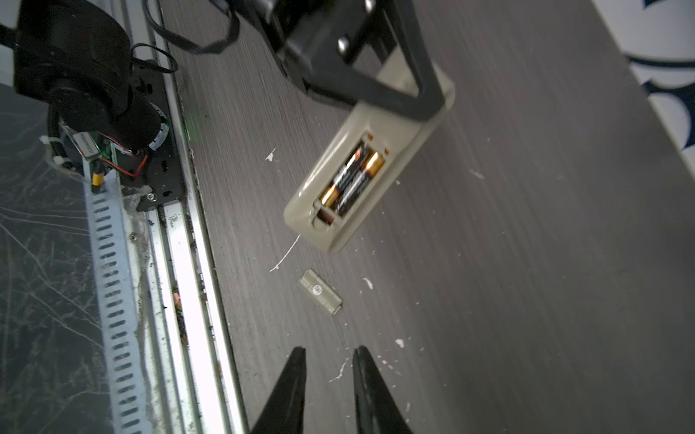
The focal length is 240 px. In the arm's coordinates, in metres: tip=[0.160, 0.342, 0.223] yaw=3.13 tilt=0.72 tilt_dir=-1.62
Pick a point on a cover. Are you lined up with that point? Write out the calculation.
Cover: at (320, 292)
Where the gripper would land if lowered vertically: (322, 310)
Error right in the picture ≈ -0.002 m
Error up in the picture ≈ 0.019 m
Picture right, in the arm's axes = (cos(yaw), sin(yaw)) = (cos(3.13), sin(3.13)) = (-1.000, 0.012)
Picture up, in the arm's axes = (-sin(yaw), cos(yaw)) = (-0.012, -1.000)
Move = error right × picture right + error up × picture up = -0.002 × (-1.000, 0.012) + 0.019 × (-0.012, -1.000) = (0.002, -0.019) m
Goal = tip + move = (0.160, 0.342) + (0.002, -0.019) = (0.162, 0.323) m
Length of the move = √(0.002² + (-0.019)²) = 0.019 m
Lined up (within 0.02 m)? 0.019 < 0.02, so yes
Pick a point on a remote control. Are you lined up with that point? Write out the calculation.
Remote control: at (404, 139)
Where the gripper would land if lowered vertically: (322, 310)
Error right in the picture ≈ 0.049 m
Error up in the picture ≈ 0.108 m
Picture right, in the arm's axes = (cos(yaw), sin(yaw)) = (cos(3.13), sin(3.13)) = (-1.000, 0.012)
Picture up, in the arm's axes = (-sin(yaw), cos(yaw)) = (-0.012, -1.000)
Move = error right × picture right + error up × picture up = 0.049 × (-1.000, 0.012) + 0.108 × (-0.012, -1.000) = (-0.050, -0.107) m
Goal = tip + move = (0.160, 0.342) + (-0.050, -0.107) = (0.110, 0.235) m
Length of the move = √((-0.050)² + (-0.107)²) = 0.118 m
Lined up (within 0.02 m)? 0.118 ≥ 0.02, so no
